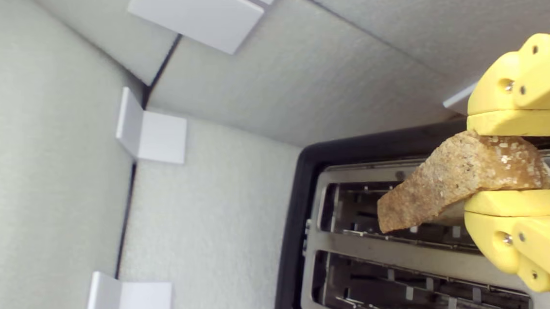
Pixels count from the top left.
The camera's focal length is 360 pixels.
The spot at x=352, y=111 lies at roughly 20.8 inches from the camera.
The segment joining the spot at x=119, y=270 and the foam wall at x=215, y=228 has a length of 5.1 inches.
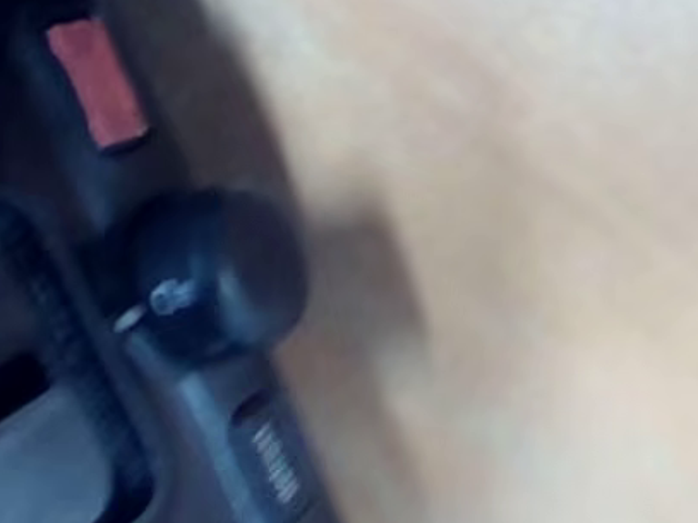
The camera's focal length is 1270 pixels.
The spot at x=64, y=280 lies at roughly 9.9 inches from the camera.
The segment joining the spot at x=215, y=28 and the spot at x=64, y=280 has a length of 3.6 inches.
